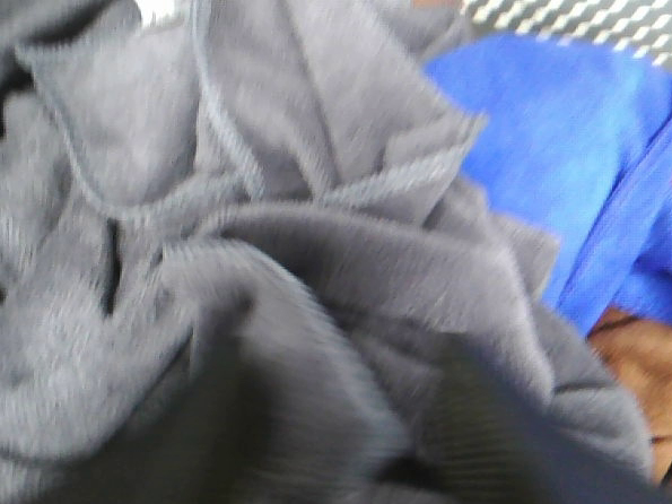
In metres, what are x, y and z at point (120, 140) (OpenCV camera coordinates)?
(-0.066, -0.034, 0.171)

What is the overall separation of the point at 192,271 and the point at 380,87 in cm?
8.5

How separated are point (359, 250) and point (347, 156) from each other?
0.034 metres

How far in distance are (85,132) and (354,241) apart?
87 millimetres

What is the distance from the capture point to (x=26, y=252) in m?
0.157

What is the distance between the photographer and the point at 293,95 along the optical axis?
7.00 inches

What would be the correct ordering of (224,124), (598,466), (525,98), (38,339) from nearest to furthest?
(598,466) < (38,339) < (224,124) < (525,98)

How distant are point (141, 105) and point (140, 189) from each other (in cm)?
2.8

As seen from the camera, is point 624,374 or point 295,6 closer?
point 295,6

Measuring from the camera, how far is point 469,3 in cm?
21.6

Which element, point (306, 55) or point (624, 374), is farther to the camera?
point (624, 374)

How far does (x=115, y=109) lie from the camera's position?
17.3cm

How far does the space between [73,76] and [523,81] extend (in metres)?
0.150

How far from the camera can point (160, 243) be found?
0.164 meters

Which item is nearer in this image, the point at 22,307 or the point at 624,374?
the point at 22,307

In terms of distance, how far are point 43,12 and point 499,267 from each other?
15.9 centimetres

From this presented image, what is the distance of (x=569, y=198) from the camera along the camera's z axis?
0.197m

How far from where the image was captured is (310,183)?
173 mm

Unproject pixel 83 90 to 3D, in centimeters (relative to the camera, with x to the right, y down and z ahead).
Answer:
(-7.8, -5.0, 17.2)

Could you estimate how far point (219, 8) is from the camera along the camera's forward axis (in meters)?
0.176

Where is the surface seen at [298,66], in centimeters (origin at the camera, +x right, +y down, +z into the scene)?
(-1.2, -6.1, 18.1)

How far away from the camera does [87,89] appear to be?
172 millimetres

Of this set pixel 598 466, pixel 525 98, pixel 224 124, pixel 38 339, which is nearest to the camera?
pixel 598 466
